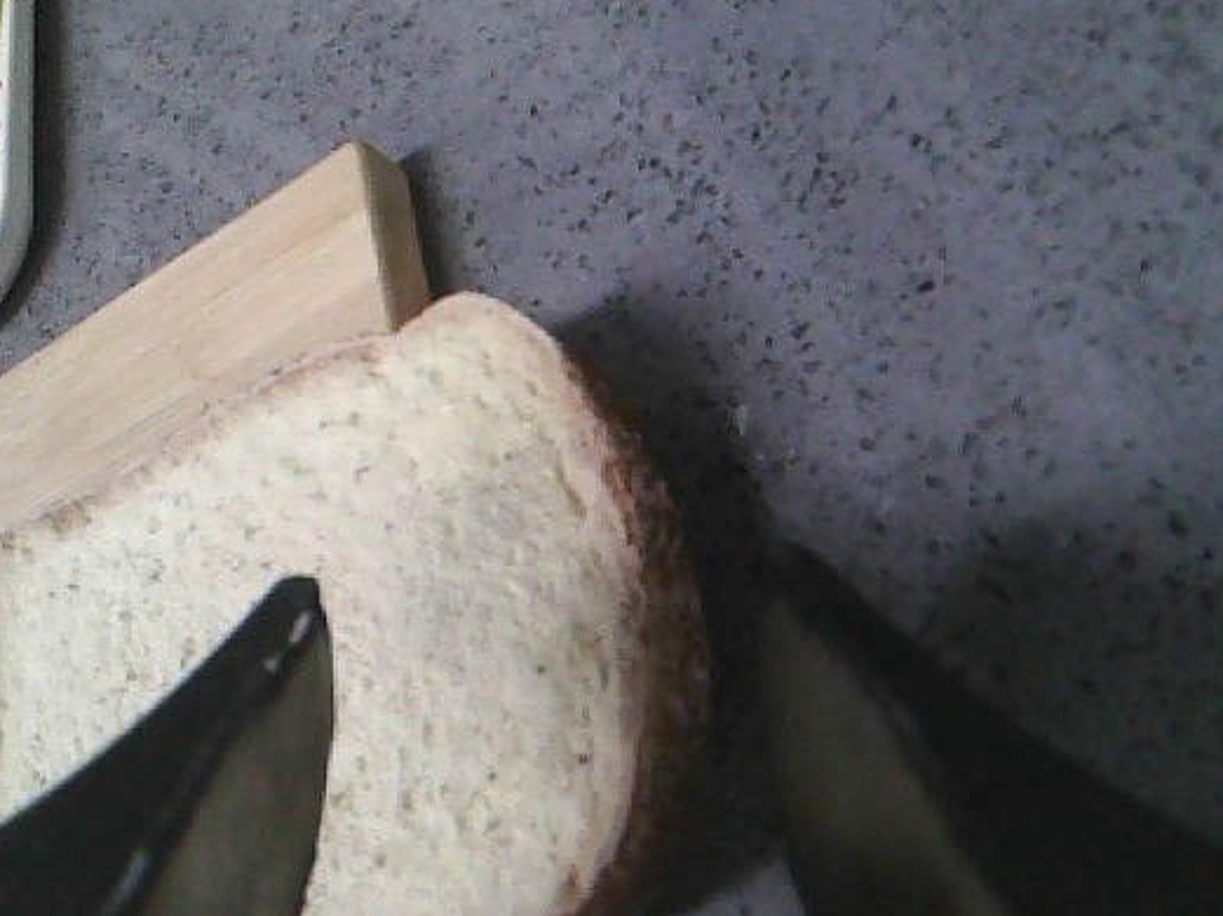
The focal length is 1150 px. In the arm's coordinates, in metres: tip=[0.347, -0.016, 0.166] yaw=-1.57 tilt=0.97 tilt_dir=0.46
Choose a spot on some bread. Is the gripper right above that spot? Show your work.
Bread: at (423, 593)
Going straight down, the gripper lands at: (814, 730)
Error right in the picture ≈ -0.044 m
Error up in the picture ≈ 0.019 m
Picture right, in the arm's axes = (cos(yaw), sin(yaw)) = (cos(-1.57), sin(-1.57)) = (0.001, -1.000)
Picture up, in the arm's axes = (-sin(yaw), cos(yaw)) = (1.000, 0.001)
Move = error right · picture right + error up · picture up = -0.044 · (0.001, -1.000) + 0.019 · (1.000, 0.001) = (0.019, 0.044) m
Goal = tip + move = (0.347, -0.016) + (0.019, 0.044) = (0.366, 0.028) m
Length of the move = √(0.019² + 0.044²) = 0.048 m
Lined up (within 0.02 m)? 0.048 ≥ 0.02, so no
